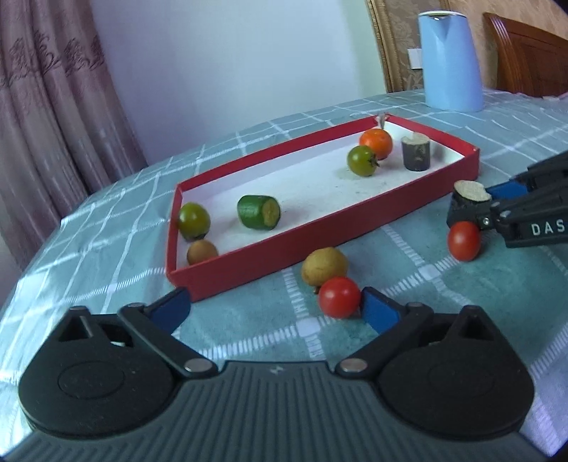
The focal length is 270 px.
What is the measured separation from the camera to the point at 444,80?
16.80 inches

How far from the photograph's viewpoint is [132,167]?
1234 millimetres

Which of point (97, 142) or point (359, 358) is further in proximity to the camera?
point (97, 142)

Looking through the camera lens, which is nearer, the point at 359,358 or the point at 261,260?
the point at 359,358

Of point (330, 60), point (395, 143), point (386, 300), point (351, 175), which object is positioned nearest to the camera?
point (386, 300)

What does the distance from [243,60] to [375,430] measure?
1248 mm

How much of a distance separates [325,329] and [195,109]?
1.234 meters

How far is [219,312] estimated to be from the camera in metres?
0.182

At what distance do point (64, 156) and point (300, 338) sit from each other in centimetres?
106.4

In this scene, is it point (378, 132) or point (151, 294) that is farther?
point (378, 132)

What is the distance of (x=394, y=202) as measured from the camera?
0.659 ft

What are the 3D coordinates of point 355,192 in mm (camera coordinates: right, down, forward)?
(82, -34, 268)

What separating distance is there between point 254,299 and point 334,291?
69 millimetres

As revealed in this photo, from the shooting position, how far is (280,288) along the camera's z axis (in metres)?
0.188

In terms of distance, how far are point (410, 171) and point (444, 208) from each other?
8.0cm

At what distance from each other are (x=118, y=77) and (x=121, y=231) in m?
1.163

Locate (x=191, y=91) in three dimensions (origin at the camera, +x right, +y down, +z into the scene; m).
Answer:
(-0.399, -0.626, 1.086)

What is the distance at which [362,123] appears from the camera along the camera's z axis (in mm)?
367

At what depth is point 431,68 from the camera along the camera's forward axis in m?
0.441

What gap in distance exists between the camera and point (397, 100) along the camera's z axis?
588mm

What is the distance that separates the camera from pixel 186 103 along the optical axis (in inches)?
44.06

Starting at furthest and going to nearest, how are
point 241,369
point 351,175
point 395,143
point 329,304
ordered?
point 395,143 > point 351,175 > point 329,304 > point 241,369

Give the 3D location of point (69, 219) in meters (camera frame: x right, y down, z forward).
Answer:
(-0.505, -0.013, 0.498)
